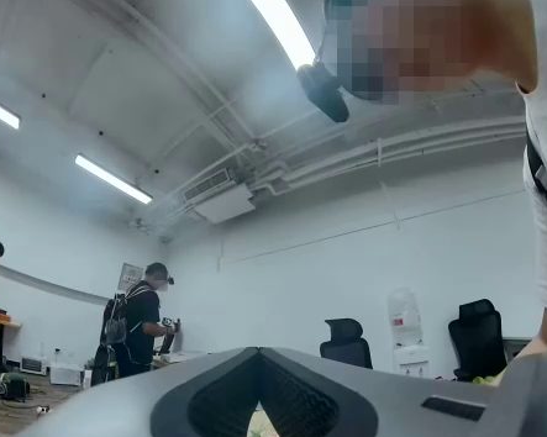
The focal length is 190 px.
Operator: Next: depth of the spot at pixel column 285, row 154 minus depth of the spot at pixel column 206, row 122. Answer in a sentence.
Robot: The distance from the camera to the spot at pixel column 285, row 154 exceeds that to the spot at pixel column 206, row 122 by 0.41 m.
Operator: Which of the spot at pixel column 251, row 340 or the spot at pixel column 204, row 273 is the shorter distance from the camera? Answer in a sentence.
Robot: The spot at pixel column 251, row 340 and the spot at pixel column 204, row 273 differ in depth, and the closer of them is the spot at pixel column 251, row 340.
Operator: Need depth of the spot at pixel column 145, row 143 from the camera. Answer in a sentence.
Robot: Seen from the camera, the spot at pixel column 145, row 143 lies at a depth of 2.41 m.
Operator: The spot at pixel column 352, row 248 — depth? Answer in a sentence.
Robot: Measured from the camera, the spot at pixel column 352, row 248 is 2.09 m away.
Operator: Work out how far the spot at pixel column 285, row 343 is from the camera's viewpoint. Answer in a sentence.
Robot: The depth of the spot at pixel column 285, row 343 is 1.89 m.
